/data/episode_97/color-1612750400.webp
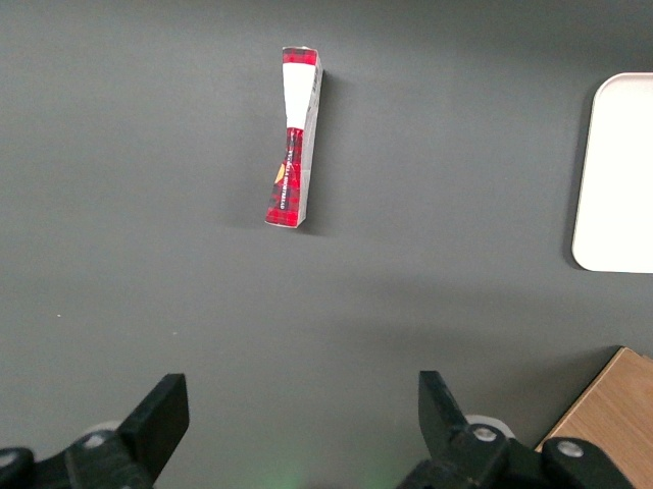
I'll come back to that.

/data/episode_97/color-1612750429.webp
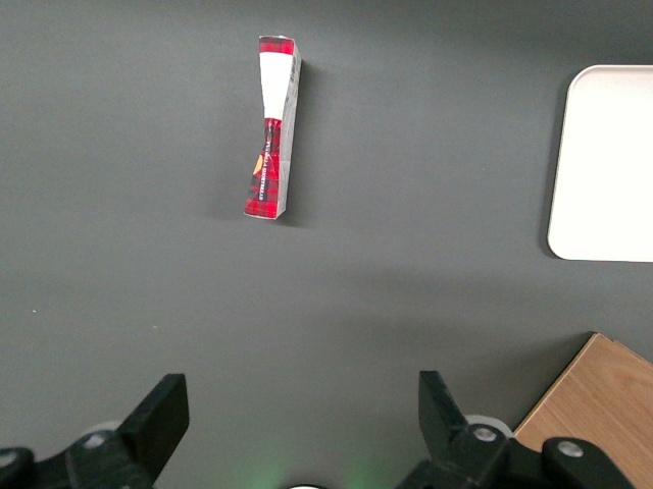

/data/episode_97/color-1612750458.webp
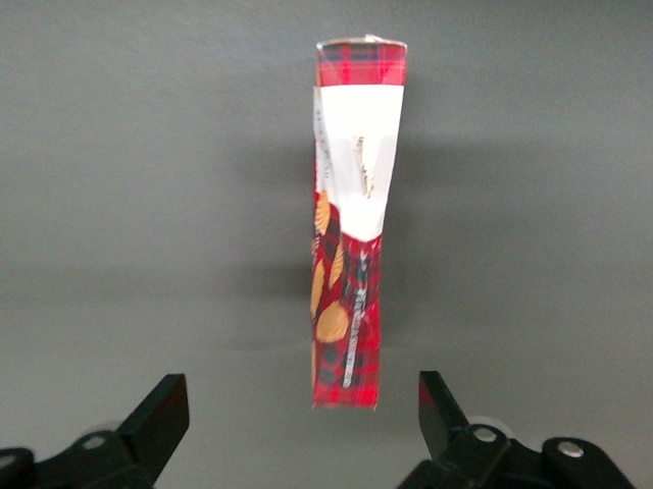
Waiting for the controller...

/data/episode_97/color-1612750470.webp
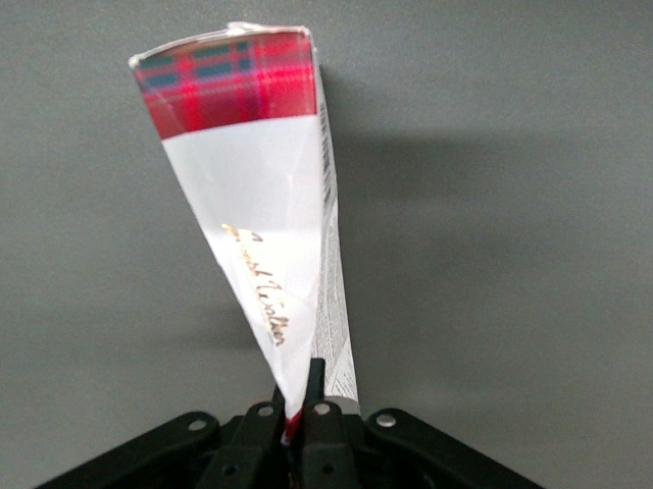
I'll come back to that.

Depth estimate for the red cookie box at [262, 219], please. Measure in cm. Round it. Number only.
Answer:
11
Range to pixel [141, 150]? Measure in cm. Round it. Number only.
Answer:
19
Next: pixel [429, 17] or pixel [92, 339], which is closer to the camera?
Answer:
pixel [429, 17]
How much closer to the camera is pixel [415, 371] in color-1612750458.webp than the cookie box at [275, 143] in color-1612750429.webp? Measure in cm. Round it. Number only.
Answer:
11
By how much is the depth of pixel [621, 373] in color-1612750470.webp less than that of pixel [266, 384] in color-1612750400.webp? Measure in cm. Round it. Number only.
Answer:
40
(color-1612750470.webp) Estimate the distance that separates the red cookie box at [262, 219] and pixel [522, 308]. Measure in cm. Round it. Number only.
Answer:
18
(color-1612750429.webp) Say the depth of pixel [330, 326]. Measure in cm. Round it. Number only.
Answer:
62
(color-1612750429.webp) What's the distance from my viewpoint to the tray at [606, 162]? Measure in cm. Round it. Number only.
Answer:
55
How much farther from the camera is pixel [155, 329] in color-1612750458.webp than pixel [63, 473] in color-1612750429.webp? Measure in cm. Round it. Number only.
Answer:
25
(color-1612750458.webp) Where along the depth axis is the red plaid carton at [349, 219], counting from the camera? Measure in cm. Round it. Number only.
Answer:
21
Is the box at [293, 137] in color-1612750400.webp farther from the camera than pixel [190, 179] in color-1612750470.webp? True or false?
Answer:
true
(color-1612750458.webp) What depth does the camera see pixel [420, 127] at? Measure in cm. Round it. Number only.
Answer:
29
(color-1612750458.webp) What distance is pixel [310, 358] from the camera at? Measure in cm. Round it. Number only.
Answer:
36
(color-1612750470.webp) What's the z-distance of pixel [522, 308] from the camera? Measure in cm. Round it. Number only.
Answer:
22
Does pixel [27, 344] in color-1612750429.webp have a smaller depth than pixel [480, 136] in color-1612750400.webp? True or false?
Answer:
false
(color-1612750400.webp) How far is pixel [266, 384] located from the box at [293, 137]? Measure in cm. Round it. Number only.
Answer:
40
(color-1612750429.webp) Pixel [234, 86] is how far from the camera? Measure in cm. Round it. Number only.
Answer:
55
